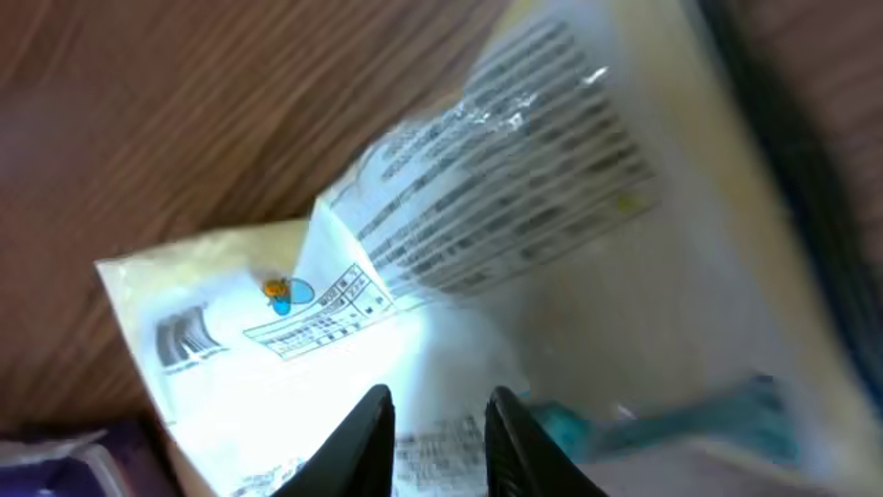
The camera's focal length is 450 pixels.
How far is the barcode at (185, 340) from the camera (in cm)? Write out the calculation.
True size ≈ 1.3 cm
Edge pixels: (176, 315), (191, 355)
Size in pixels = √((191 − 176)² + (355 − 315)²) = 43 px
Depth = focal length × true size / size in pixels = 450 × 1.3 / 43 = 13.6 cm
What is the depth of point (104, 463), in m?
0.209
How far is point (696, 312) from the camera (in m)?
0.128
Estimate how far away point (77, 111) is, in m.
0.196
